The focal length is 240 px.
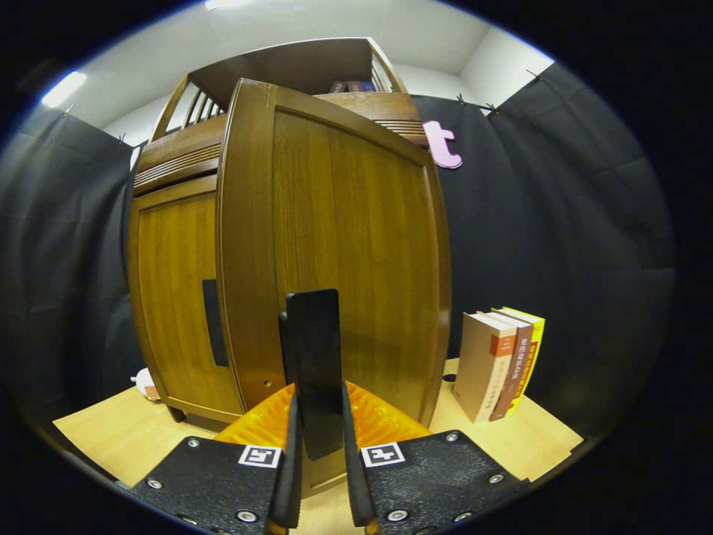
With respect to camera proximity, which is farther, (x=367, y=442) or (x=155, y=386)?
(x=155, y=386)

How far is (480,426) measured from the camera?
1.310 ft

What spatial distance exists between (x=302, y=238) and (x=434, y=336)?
0.258m

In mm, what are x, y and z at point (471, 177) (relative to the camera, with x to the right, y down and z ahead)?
(527, -450, 909)

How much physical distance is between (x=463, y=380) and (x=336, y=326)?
600 mm

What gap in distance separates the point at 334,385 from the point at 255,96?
0.272 metres

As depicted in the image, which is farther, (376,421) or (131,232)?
(131,232)

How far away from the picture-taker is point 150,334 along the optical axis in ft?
1.056

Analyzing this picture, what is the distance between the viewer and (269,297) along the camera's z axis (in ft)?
0.542

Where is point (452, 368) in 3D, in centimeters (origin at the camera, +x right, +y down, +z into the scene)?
(38.4, 43.0, 78.8)

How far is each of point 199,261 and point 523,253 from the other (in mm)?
1174

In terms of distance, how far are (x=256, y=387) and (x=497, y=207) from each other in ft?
3.667

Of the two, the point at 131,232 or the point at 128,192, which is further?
the point at 128,192

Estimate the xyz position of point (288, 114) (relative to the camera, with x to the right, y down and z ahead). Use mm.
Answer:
(-55, -162, 170)

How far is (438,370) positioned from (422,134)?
43.1 cm

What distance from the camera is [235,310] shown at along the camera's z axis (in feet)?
0.479

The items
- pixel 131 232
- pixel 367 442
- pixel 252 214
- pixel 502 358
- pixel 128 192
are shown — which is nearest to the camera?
pixel 367 442

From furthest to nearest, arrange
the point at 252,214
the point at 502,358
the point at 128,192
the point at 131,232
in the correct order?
1. the point at 128,192
2. the point at 502,358
3. the point at 131,232
4. the point at 252,214

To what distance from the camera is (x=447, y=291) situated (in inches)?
13.29

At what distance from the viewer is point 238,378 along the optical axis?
0.139m

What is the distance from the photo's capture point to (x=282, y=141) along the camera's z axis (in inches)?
6.73

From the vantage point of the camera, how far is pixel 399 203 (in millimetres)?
283

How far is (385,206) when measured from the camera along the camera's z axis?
26.3 cm
